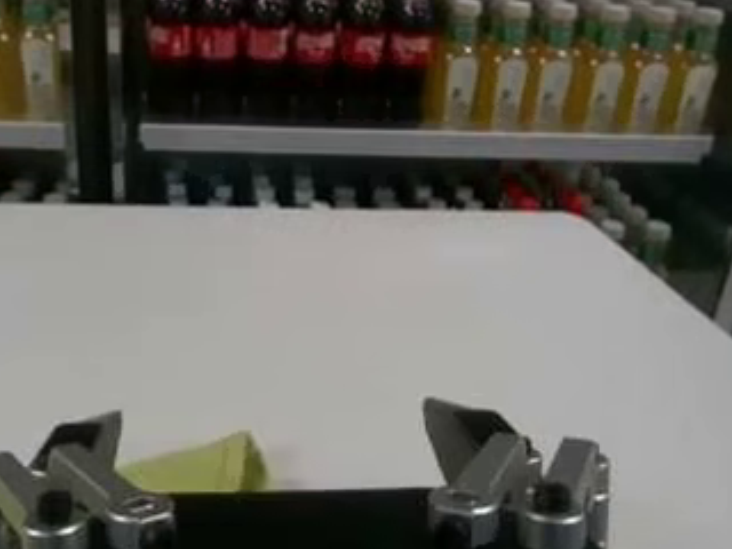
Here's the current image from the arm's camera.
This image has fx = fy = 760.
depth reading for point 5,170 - 1231 mm
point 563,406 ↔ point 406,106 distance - 790 mm
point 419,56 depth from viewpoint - 1120 mm
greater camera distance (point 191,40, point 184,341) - Point 191,40
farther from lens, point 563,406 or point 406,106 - Point 406,106
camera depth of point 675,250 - 1348 mm
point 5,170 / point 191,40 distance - 439 mm
